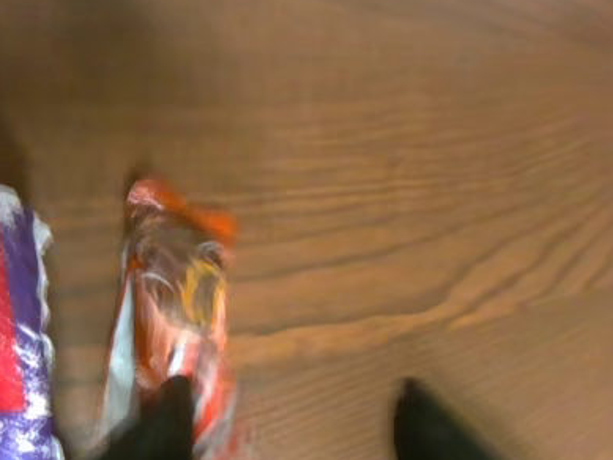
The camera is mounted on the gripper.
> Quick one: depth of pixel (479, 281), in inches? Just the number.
12.7
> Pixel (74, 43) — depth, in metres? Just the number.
0.206
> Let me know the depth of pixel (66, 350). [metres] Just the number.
0.196
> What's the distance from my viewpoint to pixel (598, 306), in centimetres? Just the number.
39.3
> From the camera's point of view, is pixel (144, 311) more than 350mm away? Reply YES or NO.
NO
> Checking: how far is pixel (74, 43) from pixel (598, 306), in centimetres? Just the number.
39.1
